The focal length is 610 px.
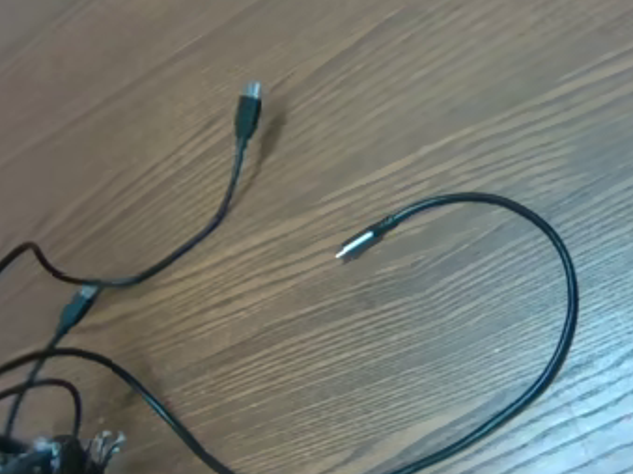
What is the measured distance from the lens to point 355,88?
43.6 centimetres

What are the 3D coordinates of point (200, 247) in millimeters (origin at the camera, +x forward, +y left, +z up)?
(458, 82, -8)

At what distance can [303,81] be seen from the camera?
46.6 cm

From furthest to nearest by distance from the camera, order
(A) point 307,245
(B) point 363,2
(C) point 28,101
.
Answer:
(C) point 28,101 → (B) point 363,2 → (A) point 307,245

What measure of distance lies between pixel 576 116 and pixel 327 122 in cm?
17.4

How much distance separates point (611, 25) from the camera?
347mm

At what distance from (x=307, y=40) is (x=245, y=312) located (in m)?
0.218

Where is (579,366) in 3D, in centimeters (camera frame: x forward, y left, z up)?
(29.1, -13.4, -6.6)

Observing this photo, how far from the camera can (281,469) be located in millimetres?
360

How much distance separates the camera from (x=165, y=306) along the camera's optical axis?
456mm

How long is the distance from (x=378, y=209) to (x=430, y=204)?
0.036m

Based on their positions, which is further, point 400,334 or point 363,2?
point 363,2

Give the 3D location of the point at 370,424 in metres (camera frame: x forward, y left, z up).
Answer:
(0.340, -0.031, -0.106)

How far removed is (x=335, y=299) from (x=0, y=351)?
1.027ft

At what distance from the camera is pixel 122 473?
1.381 ft

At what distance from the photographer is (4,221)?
60.0 cm

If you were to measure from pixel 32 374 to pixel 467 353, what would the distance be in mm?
352

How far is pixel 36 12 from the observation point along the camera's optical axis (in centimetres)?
69.2

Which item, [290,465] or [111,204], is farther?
[111,204]

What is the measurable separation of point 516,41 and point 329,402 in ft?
0.837

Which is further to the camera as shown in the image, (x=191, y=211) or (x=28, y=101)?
(x=28, y=101)

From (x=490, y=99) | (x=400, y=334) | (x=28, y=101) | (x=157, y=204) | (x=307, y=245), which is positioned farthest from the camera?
(x=28, y=101)

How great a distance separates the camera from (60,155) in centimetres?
59.4
